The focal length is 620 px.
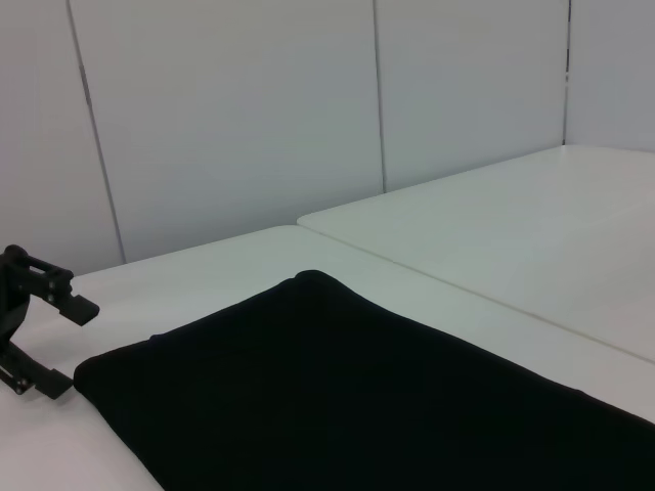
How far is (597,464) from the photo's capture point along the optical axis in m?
0.34

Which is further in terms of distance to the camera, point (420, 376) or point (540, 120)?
point (540, 120)

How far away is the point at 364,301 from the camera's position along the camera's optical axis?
1.860 feet

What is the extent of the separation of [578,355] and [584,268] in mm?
173

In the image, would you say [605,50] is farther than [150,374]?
Yes

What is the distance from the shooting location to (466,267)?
24.76 inches

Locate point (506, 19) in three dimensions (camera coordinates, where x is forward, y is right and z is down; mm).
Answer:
(992, 273, -360)

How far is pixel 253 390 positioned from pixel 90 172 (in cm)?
42.3

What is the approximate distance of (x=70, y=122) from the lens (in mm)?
714

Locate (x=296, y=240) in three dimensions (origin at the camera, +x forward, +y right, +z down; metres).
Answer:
(0.764, -0.046, -0.007)

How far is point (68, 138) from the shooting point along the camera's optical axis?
2.356 ft

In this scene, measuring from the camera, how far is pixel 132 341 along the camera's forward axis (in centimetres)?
53.8

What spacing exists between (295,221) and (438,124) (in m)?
0.28

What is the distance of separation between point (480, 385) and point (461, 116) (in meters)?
0.66

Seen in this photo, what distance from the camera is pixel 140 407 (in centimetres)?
42.8

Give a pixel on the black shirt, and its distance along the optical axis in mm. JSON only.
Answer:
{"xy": [359, 398], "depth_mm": 422}

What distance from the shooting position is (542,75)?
41.89 inches

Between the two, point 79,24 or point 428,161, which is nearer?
point 79,24
